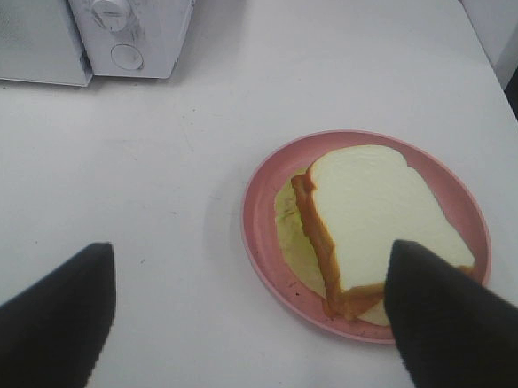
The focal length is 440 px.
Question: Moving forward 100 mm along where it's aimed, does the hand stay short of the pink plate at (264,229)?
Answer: yes

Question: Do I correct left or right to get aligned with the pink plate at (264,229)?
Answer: right

